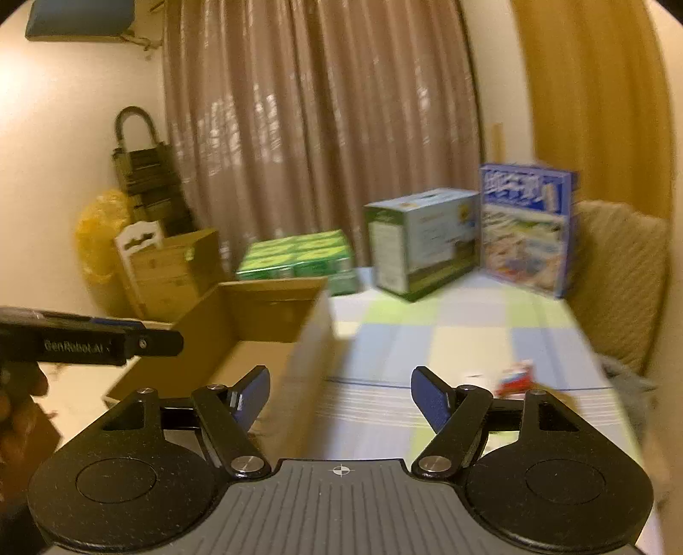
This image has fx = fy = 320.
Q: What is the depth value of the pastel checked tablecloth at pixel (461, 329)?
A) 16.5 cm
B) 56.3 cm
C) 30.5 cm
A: B
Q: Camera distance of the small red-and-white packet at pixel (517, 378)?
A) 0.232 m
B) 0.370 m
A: B
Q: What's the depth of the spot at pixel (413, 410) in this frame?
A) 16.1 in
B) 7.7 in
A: A
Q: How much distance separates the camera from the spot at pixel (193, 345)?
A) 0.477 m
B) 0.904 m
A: A
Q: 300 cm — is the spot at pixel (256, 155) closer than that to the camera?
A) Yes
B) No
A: A
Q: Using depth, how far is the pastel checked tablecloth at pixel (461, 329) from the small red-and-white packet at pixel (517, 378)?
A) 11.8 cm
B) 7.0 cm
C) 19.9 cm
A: C
